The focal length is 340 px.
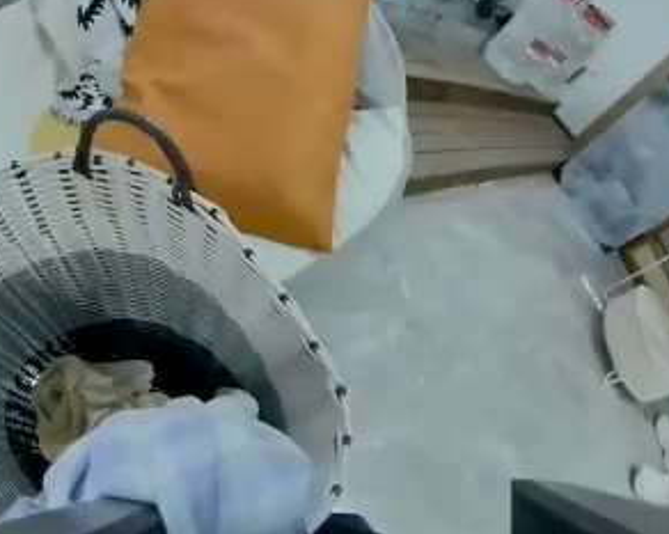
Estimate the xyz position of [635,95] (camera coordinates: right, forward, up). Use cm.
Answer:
(165.0, 148.5, 103.8)

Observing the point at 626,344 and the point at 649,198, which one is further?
the point at 649,198

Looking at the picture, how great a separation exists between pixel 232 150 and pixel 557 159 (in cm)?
176.4

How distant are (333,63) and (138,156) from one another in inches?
11.78

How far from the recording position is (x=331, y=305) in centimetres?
84.5

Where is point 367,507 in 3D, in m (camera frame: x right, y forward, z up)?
(0.064, 0.632, -0.513)

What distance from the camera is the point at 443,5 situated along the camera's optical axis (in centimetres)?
151.2

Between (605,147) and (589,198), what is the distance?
269mm

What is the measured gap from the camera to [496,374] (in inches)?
35.97

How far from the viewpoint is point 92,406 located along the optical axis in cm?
42.5

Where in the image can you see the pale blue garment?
(195, 477)

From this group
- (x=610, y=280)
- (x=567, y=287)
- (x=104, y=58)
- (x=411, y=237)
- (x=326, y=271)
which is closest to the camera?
(x=104, y=58)

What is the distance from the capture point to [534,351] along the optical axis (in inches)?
39.87

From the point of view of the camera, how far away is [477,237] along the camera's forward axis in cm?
116.7

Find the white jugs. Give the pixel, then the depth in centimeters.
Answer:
(557, 26), 132.7 centimeters

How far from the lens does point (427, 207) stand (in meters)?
1.137

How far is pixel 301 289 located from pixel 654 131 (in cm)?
173.4

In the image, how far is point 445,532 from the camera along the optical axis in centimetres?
64.7

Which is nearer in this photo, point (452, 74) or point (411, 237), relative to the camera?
point (411, 237)
